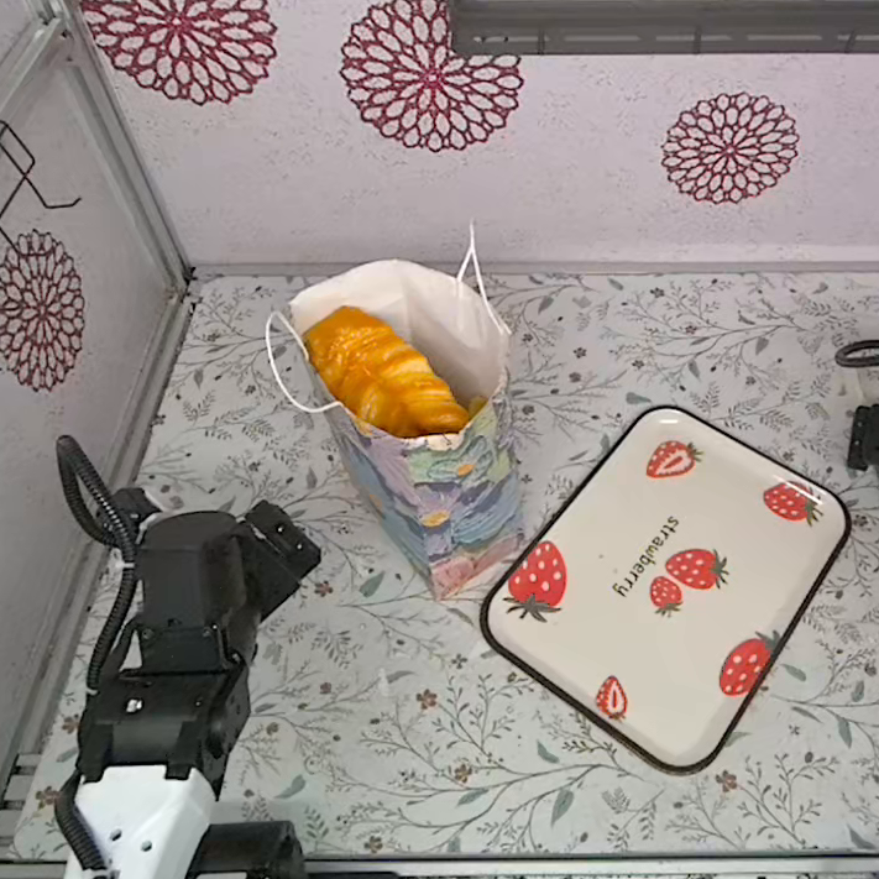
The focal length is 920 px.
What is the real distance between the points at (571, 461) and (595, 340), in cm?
18.8
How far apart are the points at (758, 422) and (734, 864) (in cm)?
47.3
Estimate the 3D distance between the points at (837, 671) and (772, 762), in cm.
11.4
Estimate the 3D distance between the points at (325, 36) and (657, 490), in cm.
62.4
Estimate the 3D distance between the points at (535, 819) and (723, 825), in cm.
16.5
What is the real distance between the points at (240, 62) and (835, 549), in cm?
84.9
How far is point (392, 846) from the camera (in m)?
0.800
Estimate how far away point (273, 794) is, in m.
0.825
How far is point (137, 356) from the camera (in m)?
1.205
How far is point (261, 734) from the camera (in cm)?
86.1
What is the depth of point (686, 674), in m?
0.892
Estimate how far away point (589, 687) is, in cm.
87.8
